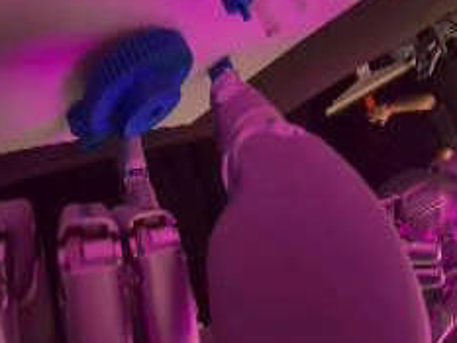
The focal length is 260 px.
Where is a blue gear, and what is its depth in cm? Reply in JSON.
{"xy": [132, 83], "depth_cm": 12.1}
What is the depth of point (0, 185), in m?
0.193
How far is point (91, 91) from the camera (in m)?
0.118
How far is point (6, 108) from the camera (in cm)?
10.5
